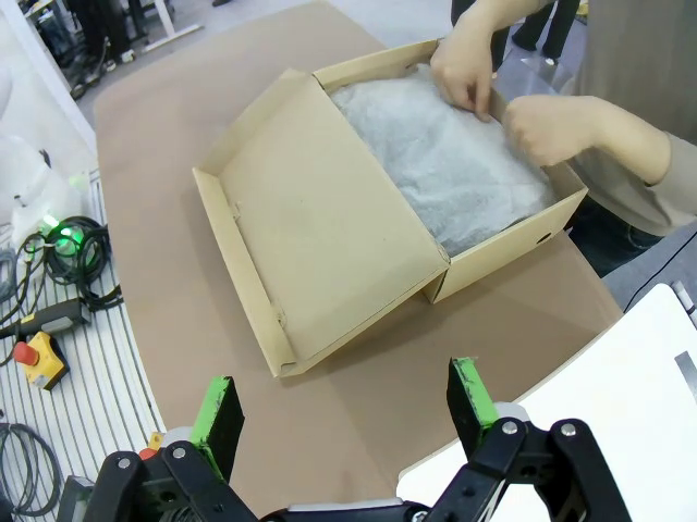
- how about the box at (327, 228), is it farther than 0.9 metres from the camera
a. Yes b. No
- b.
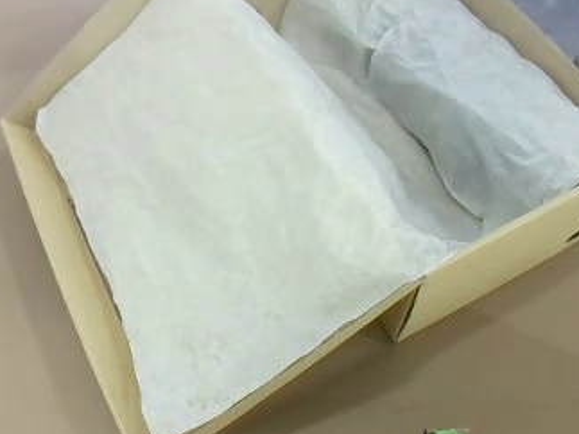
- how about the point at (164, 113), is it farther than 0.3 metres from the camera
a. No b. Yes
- b.
